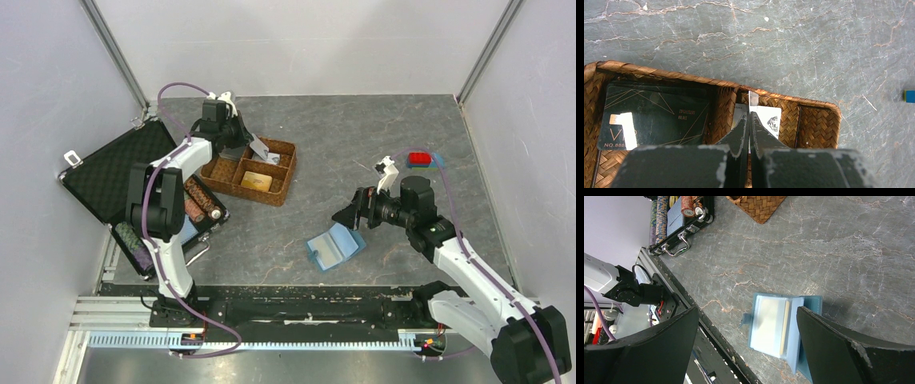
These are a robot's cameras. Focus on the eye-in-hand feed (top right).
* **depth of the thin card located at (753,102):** 0.163 metres
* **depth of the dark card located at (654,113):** 0.157 metres
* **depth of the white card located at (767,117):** 0.233 metres
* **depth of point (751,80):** 0.247 metres
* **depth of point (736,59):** 0.235 metres
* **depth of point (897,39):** 0.430 metres
